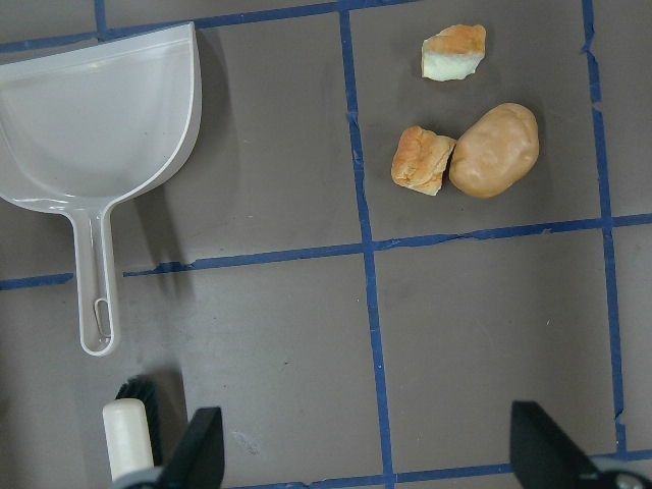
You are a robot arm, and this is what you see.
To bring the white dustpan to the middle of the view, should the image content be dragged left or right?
right

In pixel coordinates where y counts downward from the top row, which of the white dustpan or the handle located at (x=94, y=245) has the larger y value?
the handle

